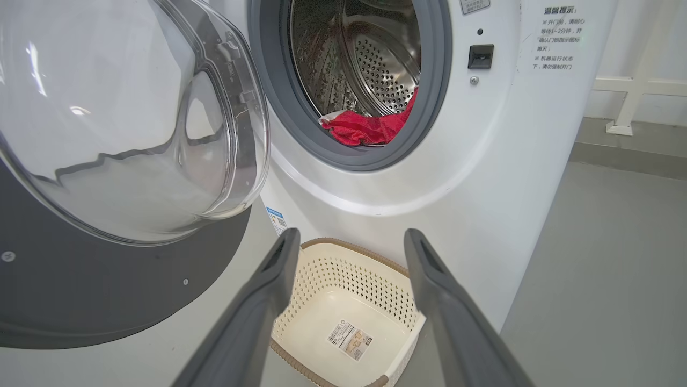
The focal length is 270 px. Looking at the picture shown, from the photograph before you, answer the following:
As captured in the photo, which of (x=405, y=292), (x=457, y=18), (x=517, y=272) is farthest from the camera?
(x=405, y=292)

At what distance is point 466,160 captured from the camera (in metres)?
0.33

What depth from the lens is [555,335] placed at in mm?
488

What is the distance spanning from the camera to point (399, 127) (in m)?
0.43

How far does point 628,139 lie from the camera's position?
2.785 ft

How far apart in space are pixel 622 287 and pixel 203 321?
0.96 meters

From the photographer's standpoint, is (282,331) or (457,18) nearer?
(457,18)

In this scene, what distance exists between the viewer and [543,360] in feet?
1.50

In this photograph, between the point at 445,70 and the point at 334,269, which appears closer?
the point at 445,70

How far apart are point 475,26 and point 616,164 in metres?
0.99

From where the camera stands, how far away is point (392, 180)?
1.405ft

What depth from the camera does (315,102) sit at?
21.48 inches

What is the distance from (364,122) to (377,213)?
180mm

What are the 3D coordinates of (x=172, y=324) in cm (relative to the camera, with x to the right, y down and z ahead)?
(-44.0, 27.3, 66.3)

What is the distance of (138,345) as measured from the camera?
2.057 ft

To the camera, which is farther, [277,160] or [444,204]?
[277,160]

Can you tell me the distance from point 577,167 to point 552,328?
0.70 m

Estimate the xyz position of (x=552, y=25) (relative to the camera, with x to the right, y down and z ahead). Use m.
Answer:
(0.171, -0.158, 0.205)

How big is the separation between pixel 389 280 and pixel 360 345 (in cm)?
14.6

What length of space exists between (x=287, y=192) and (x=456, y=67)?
43.1 centimetres

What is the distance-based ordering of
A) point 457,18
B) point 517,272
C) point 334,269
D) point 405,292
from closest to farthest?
1. point 457,18
2. point 517,272
3. point 405,292
4. point 334,269

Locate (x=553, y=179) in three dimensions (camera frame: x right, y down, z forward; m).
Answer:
(0.219, -0.040, 0.269)

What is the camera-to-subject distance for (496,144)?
0.929 ft
